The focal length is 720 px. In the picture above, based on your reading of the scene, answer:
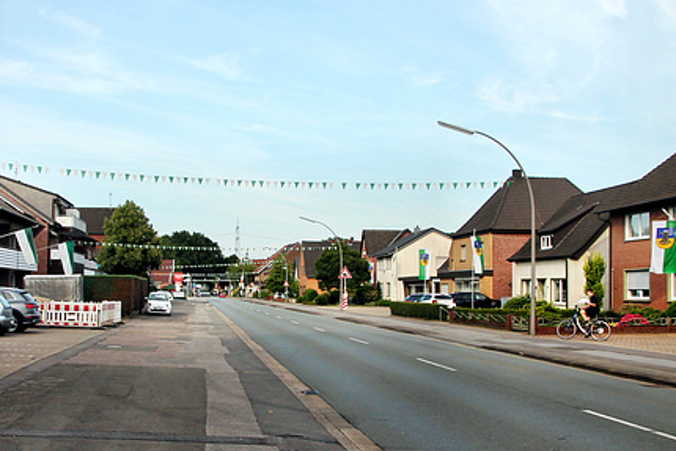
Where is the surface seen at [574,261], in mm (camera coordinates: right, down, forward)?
(14015, 2195, 43892)

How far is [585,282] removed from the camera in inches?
1654

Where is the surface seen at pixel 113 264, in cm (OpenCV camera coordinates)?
(-1931, 339, 6115)

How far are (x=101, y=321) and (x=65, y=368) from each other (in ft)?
50.2

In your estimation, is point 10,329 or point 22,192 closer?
point 10,329

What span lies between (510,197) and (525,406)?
4890 centimetres

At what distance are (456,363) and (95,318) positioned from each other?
16687 mm

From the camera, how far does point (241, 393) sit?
11.6m

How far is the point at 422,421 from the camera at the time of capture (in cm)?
949

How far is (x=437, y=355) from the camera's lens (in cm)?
1903

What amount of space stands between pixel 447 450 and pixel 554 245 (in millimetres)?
42385

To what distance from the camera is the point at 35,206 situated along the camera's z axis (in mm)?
51720

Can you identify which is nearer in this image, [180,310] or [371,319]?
[371,319]

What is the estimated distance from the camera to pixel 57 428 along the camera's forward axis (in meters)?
8.00

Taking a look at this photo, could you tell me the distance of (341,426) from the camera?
9.20 m

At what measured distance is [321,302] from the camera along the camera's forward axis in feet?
246

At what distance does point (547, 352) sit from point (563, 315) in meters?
15.2

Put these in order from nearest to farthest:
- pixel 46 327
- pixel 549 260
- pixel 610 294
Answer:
pixel 46 327, pixel 610 294, pixel 549 260

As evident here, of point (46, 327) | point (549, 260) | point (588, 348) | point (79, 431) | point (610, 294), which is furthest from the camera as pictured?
point (549, 260)

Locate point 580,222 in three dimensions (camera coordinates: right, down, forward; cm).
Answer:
(1549, -15, 4743)

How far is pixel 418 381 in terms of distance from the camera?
13.6 m

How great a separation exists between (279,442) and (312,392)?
4.18 metres

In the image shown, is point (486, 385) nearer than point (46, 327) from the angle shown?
Yes
